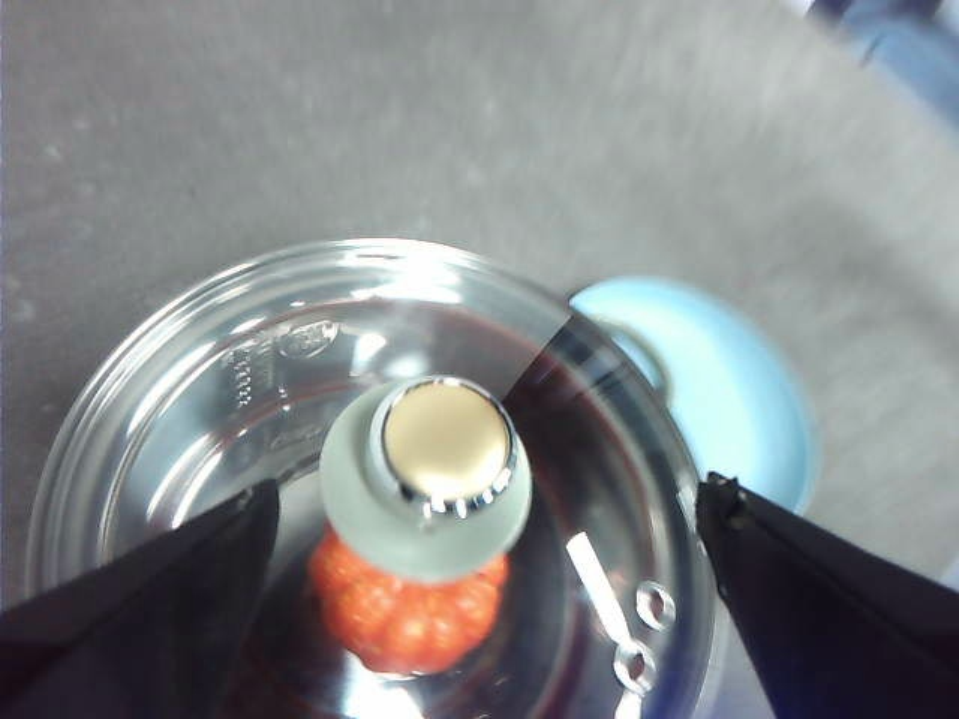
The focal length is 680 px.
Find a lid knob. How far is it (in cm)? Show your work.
Position in the image: (436, 465)
Endpoints: (329, 517), (519, 441)
Span in the image = √((519 - 329)² + (517 - 441)²) = 205 px
True span ≈ 6.5 cm
Distance = focal length · true span / span in the image = 680 · 6.5 / 205 = 21.6 cm
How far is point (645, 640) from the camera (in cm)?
27.9
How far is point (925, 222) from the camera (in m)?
0.663
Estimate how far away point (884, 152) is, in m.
0.711
